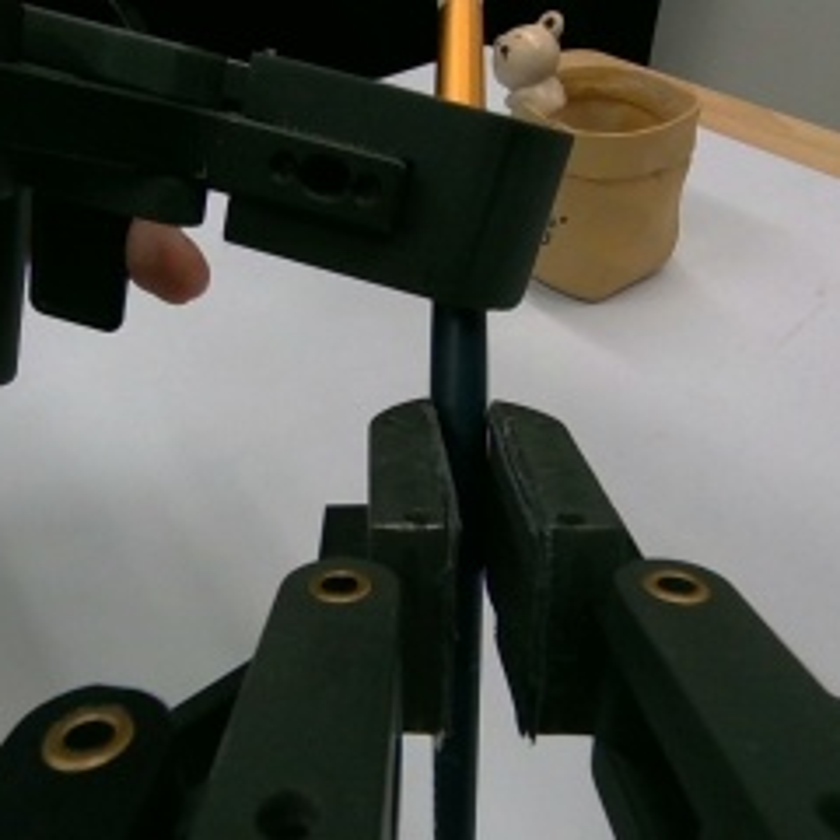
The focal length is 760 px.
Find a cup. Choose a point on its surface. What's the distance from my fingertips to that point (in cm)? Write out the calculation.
Where the fingertips would meet: pixel (454, 463), depth: about 11.2 cm
Cup: pixel (614, 166), depth: about 29.1 cm
Forward = object depth - fingertip depth = 29.1 - 11.2 = 17.9 cm
Right of the fingertips: about 7.6 cm
Down from the fingertips: about -10.4 cm
Distance = sqrt(forward^2 + right^2 + down^2) = sqrt(17.9^2 + 7.6^2 + (-10.4)^2) = 22.1 cm
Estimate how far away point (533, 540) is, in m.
0.075
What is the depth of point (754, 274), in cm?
34.3
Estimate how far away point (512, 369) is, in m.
0.306
